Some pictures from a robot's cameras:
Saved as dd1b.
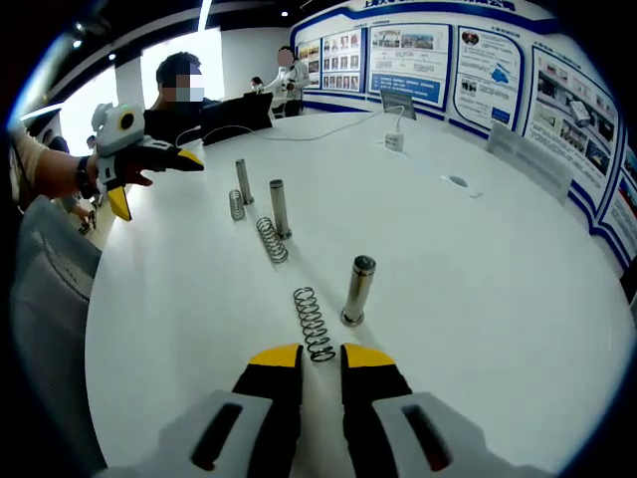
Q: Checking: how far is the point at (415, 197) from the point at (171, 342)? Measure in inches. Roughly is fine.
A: approximately 12 in
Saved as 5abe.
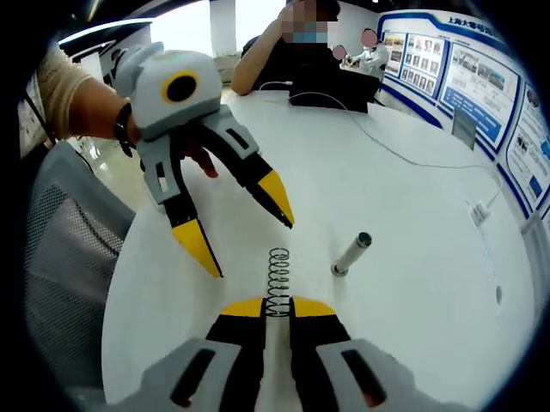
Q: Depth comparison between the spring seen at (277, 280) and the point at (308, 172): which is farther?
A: the point at (308, 172)
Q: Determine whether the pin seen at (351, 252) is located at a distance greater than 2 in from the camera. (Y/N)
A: Y
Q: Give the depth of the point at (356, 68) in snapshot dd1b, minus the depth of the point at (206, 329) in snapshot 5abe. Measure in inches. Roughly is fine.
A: 78 in
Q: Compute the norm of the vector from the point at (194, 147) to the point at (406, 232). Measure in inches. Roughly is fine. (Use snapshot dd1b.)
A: approximately 24 in
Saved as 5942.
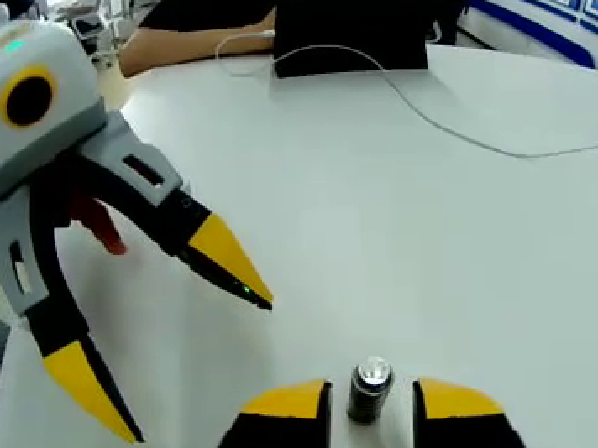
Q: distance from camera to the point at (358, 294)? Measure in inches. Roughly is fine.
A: approximately 8 in
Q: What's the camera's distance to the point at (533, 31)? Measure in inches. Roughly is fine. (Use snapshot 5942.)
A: approximately 87 in
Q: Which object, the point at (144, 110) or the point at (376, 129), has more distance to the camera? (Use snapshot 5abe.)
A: the point at (376, 129)
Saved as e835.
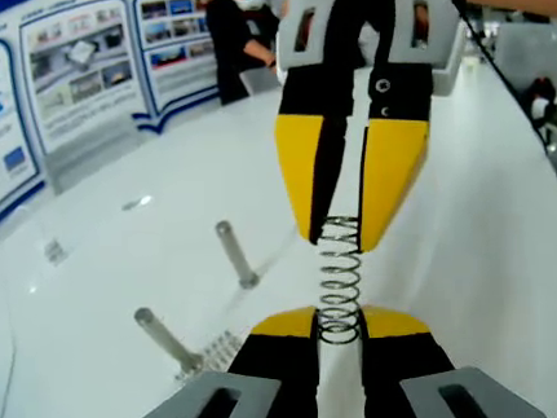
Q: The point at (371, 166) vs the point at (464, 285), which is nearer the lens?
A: the point at (371, 166)
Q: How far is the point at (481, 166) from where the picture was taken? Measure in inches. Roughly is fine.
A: approximately 10 in
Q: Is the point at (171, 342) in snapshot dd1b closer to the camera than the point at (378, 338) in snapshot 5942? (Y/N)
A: Y
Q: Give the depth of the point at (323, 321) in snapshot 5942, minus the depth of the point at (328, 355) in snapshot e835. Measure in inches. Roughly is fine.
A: 2 in
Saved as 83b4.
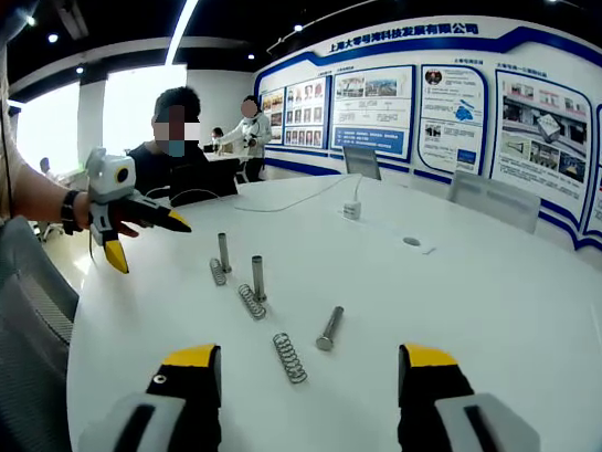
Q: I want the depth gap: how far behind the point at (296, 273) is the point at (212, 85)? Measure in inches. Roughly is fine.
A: approximately 137 in
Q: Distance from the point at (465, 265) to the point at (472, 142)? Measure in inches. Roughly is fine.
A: approximately 71 in
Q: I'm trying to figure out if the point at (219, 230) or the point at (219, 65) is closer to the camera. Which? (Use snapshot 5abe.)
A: the point at (219, 230)
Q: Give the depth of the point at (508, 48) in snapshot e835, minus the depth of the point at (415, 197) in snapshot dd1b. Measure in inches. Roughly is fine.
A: 21 in
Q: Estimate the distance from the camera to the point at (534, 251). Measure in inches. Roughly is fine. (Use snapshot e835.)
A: approximately 6 in
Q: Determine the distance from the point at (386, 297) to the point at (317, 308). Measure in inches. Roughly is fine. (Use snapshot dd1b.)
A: approximately 2 in
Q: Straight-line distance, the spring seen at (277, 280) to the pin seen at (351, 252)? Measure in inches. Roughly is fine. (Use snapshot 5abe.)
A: approximately 3 in
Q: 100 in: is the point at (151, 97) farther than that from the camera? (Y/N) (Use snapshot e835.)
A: N
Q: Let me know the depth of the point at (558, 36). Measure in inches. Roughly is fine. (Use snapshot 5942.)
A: approximately 75 in
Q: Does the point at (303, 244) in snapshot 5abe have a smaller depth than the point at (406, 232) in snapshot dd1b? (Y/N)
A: Y
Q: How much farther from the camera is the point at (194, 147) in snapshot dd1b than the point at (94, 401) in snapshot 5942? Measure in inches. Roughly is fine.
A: 15 in
